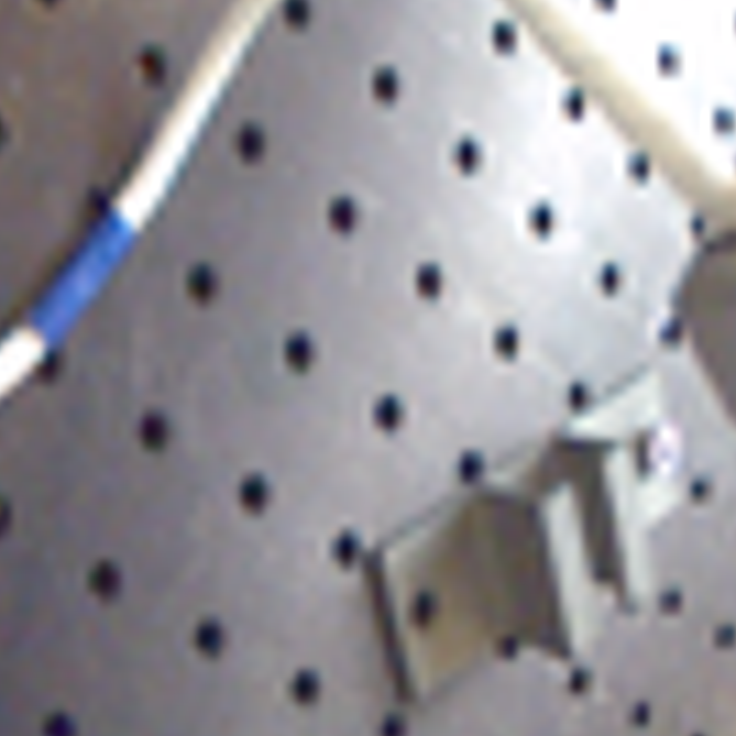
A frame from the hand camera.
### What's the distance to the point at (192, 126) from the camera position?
Maybe 21.9 cm.

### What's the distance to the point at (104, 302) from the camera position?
Maybe 22.3 cm.

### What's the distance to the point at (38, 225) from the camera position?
Maybe 21.6 cm.

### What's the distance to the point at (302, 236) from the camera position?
Maybe 24.5 cm.

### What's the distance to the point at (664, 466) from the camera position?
Maybe 28.9 cm.

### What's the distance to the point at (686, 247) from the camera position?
Maybe 30.2 cm.

